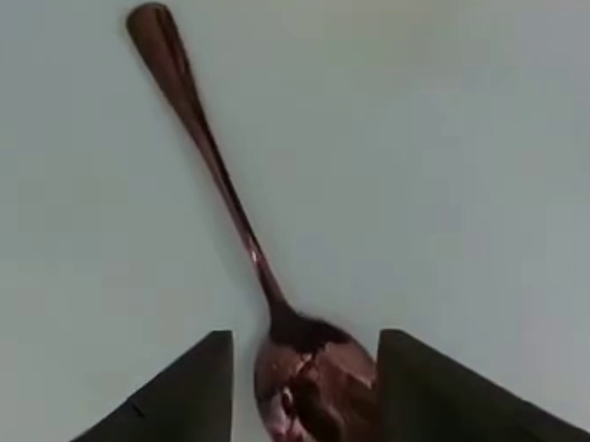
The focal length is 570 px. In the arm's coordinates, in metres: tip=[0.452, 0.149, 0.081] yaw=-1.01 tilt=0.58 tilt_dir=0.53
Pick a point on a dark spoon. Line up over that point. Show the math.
Dark spoon: at (315, 369)
Spot straight below the gripper: (291, 375)
Gap right in the picture ≈ 0.007 m
Gap up in the picture ≈ 0.002 m
Picture right, in the arm's axes = (cos(yaw), sin(yaw)) = (cos(-1.01), sin(-1.01)) = (0.532, -0.847)
Picture up, in the arm's axes = (-sin(yaw), cos(yaw)) = (0.847, 0.532)
Move = gap right × picture right + gap up × picture up = 0.007 × (0.532, -0.847) + 0.002 × (0.847, 0.532) = (0.005, -0.005) m
New position = tip + move = (0.452, 0.149) + (0.005, -0.005) = (0.457, 0.144) m
Distance to move = √(0.005² + (-0.005)²) = 0.007 m
Lined up already (within 0.02 m)? 0.007 < 0.02, so yes
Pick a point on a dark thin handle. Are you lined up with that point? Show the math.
Dark thin handle: at (154, 32)
Spot straight below the gripper: (291, 375)
Gap right in the picture ≈ -0.048 m
Gap up in the picture ≈ 0.117 m
Picture right, in the arm's axes = (cos(yaw), sin(yaw)) = (cos(-1.01), sin(-1.01)) = (0.532, -0.847)
Picture up, in the arm's axes = (-sin(yaw), cos(yaw)) = (0.847, 0.532)
Move = gap right × picture right + gap up × picture up = -0.048 × (0.532, -0.847) + 0.117 × (0.847, 0.532) = (0.074, 0.103) m
New position = tip + move = (0.452, 0.149) + (0.074, 0.103) = (0.526, 0.252) m
Distance to move = √(0.074² + 0.103²) = 0.127 m
Lined up (within 0.02 m)? 0.127 ≥ 0.02, so no
